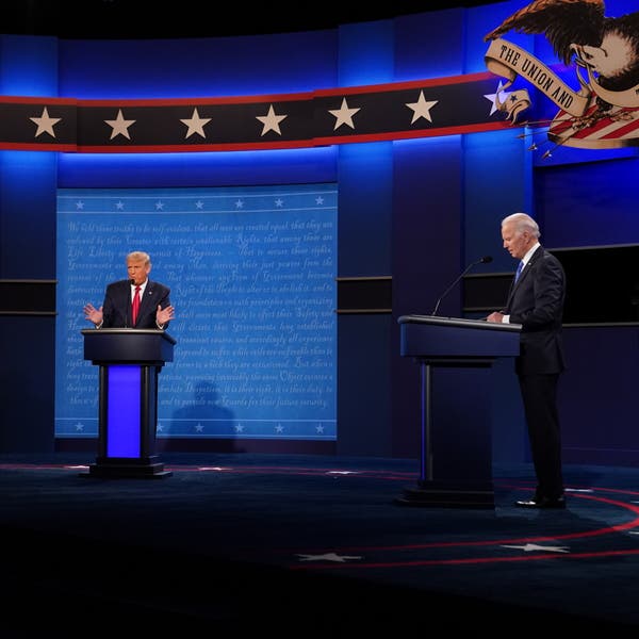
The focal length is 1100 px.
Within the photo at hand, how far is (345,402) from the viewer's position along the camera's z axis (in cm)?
981

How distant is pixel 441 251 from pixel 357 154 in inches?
47.6

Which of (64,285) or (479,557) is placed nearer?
(479,557)

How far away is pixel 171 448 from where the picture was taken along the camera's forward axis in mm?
10180

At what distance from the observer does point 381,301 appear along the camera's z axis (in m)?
9.74

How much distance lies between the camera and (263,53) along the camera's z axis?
1025 centimetres

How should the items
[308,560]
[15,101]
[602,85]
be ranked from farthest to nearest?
[15,101] > [602,85] > [308,560]

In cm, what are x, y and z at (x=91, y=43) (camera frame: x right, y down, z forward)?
(-215, -260, 1035)

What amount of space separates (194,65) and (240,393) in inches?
122

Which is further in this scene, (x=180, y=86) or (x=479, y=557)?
(x=180, y=86)

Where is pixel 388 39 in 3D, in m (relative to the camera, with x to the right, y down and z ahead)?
(0.62, -2.51, 9.88)

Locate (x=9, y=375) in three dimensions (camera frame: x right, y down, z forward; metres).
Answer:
(-2.84, 0.51, 10.09)

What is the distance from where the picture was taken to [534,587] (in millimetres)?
3246

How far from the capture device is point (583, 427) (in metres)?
9.09

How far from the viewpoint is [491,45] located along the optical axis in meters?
9.06

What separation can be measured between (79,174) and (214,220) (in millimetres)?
1362

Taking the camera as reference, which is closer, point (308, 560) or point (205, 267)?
point (308, 560)

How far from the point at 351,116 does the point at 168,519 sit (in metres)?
5.68

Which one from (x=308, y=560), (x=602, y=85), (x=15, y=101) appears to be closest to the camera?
(x=308, y=560)

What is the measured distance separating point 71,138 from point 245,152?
1.60 metres

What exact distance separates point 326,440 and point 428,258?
1.88 m

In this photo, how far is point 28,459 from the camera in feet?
30.0

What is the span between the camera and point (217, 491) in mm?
6293
